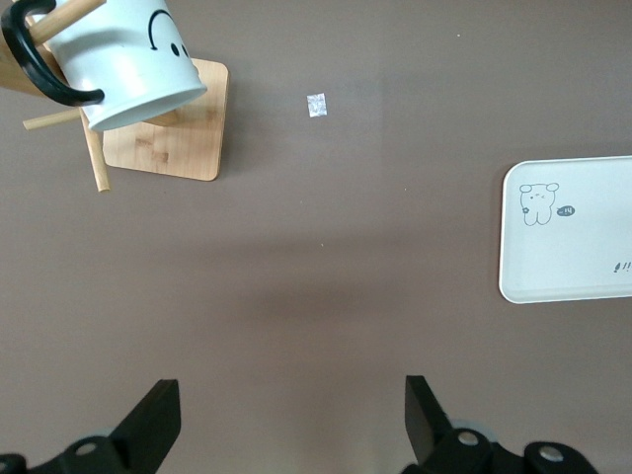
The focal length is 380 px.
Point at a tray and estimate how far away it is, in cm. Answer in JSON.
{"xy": [567, 207], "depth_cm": 57.6}
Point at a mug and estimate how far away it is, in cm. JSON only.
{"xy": [123, 59], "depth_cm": 25.5}
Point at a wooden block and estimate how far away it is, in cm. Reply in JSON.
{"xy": [183, 148], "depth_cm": 53.6}
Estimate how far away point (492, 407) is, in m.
0.64
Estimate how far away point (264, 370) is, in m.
0.62
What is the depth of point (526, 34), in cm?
52.5
